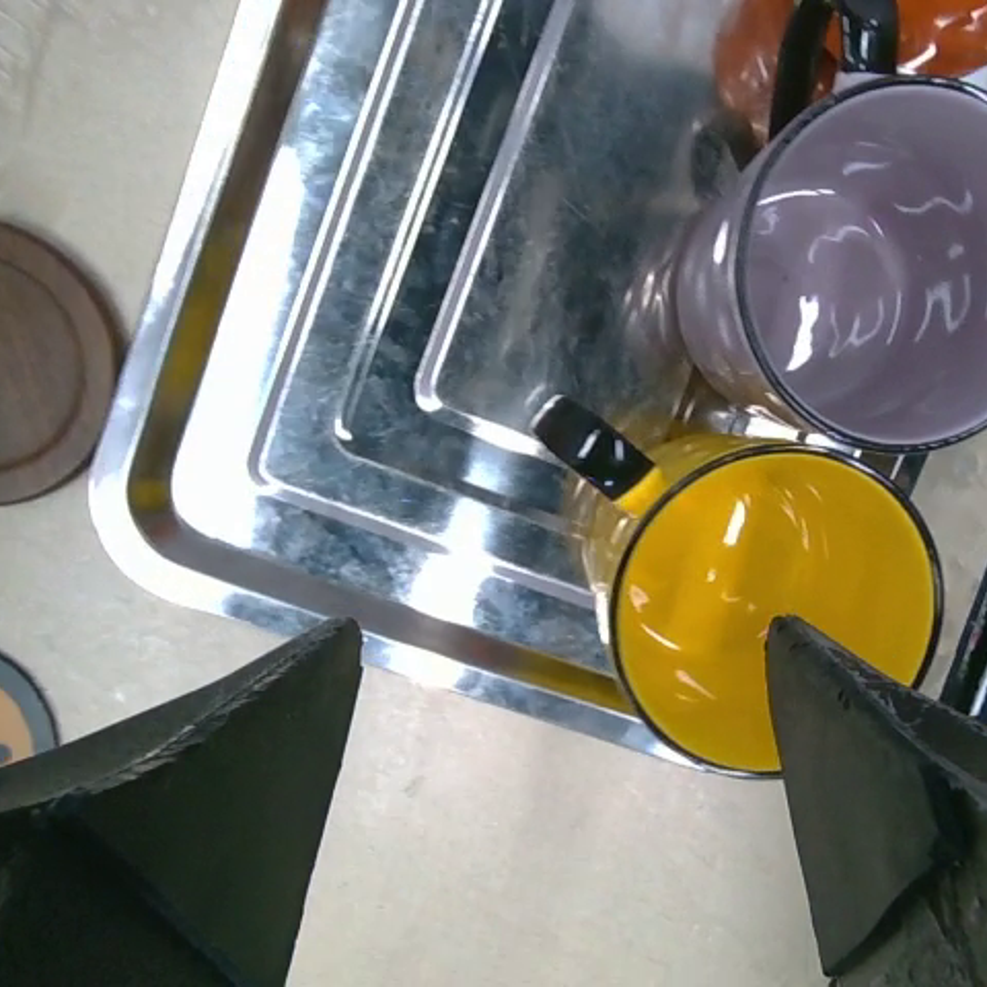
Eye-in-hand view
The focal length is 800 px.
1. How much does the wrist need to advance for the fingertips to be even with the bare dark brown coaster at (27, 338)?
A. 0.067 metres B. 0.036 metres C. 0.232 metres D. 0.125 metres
D. 0.125 metres
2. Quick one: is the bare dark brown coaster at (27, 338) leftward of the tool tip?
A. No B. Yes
B. Yes
